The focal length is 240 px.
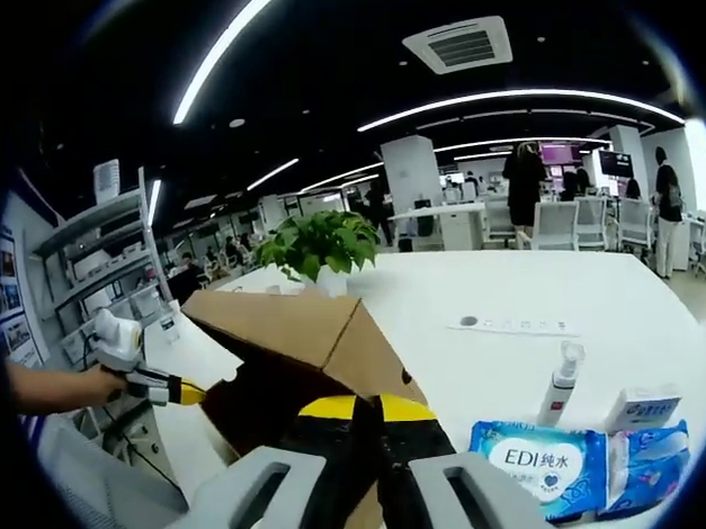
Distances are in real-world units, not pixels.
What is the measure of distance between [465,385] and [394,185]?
19.100 feet

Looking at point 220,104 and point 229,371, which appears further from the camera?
point 220,104

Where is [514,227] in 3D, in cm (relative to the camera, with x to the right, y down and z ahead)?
(199.3, -49.7, 246.4)

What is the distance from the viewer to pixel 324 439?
6.4cm

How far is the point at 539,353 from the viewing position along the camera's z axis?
29.0cm

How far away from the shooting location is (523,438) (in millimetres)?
150

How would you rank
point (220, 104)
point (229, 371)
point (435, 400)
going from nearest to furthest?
1. point (435, 400)
2. point (229, 371)
3. point (220, 104)

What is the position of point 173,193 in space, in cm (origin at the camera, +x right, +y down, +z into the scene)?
(-407.1, -170.5, 411.9)

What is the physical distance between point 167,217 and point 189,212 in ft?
2.244

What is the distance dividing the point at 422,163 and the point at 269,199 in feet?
13.144

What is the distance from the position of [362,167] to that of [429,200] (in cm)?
193.5

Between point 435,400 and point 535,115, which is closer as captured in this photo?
point 435,400

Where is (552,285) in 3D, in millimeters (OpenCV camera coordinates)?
(543, 45, 482)

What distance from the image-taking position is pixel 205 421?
1.023ft

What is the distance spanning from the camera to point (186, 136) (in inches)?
102.66

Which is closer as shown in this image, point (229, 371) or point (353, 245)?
point (229, 371)

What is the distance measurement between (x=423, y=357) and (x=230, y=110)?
12.253ft

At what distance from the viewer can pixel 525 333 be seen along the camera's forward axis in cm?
35.5

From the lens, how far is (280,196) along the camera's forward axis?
602.6 centimetres

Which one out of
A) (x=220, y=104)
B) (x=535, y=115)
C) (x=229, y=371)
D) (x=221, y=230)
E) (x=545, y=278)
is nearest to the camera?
(x=229, y=371)

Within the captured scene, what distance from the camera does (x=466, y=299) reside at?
1.819 ft

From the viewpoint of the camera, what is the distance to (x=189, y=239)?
17.322 ft

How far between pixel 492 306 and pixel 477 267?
11.91 inches
